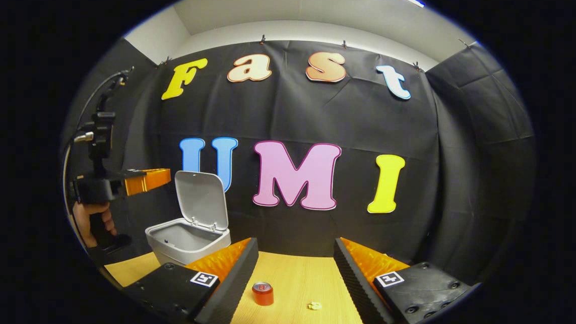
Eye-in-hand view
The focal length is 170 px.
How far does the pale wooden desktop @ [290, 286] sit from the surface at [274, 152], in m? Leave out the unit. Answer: 0.613
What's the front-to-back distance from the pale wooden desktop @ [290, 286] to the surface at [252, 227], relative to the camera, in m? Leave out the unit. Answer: 0.258
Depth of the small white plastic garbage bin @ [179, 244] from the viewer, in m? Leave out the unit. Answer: 0.379
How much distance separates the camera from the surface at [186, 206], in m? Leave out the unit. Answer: 0.417
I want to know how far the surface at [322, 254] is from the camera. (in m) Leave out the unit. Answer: 0.666
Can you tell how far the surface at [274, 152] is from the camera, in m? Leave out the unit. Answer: 0.657
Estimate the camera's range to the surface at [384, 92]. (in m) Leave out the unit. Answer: 0.652
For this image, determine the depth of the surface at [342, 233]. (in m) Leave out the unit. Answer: 0.655
